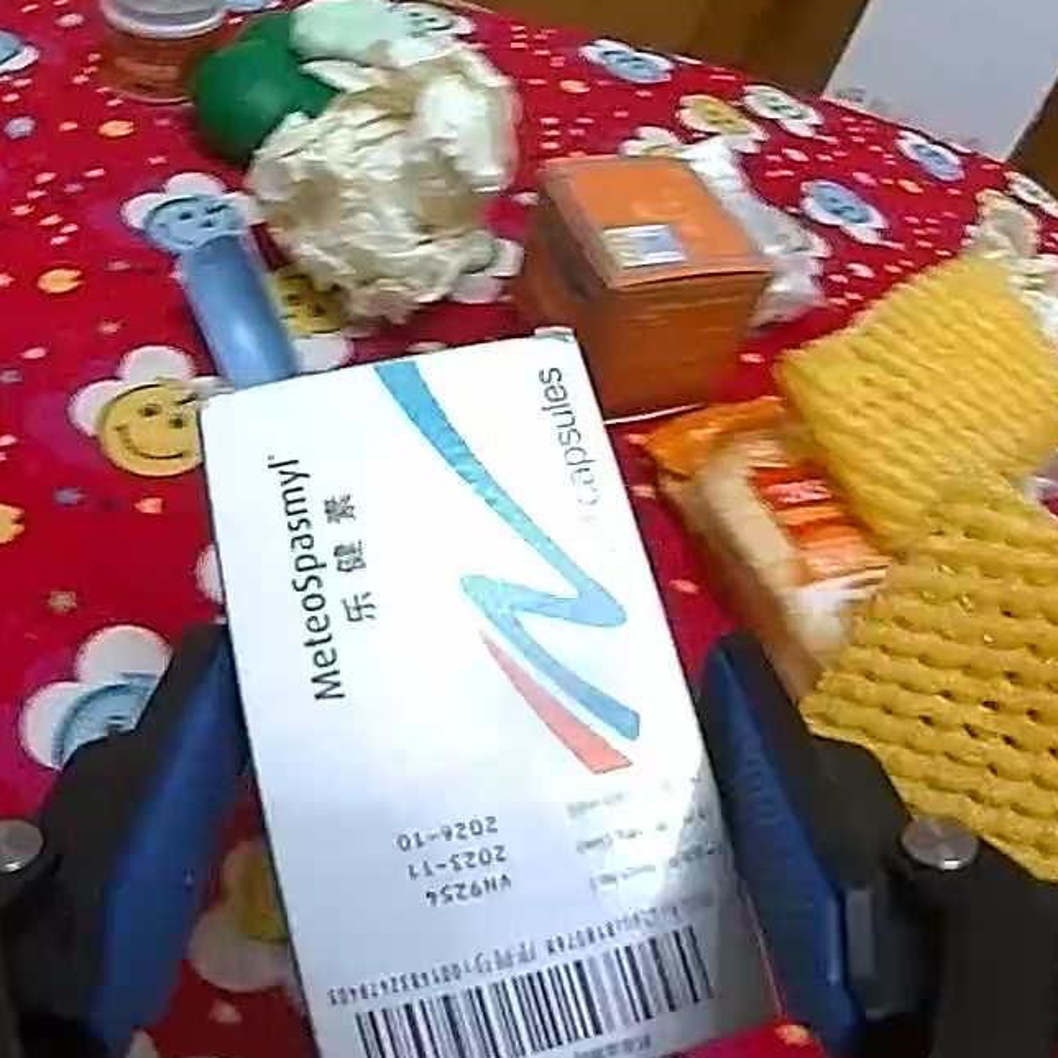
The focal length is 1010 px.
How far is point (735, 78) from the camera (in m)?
0.42
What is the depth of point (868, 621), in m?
0.18
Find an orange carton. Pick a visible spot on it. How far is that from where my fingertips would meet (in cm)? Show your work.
Where the fingertips would meet: at (484, 654), depth ~ 13.1 cm
Orange carton: at (639, 257), depth ~ 21.8 cm
Forward = object depth - fingertip depth = 21.8 - 13.1 = 8.7 cm
Right of the fingertips ~ 3.4 cm
Down from the fingertips ~ -6.4 cm
Straight-line distance = sqrt(forward**2 + right**2 + down**2) = sqrt(8.7**2 + 3.4**2 + (-6.4)**2) = 11.3 cm
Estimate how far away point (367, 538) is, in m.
0.11
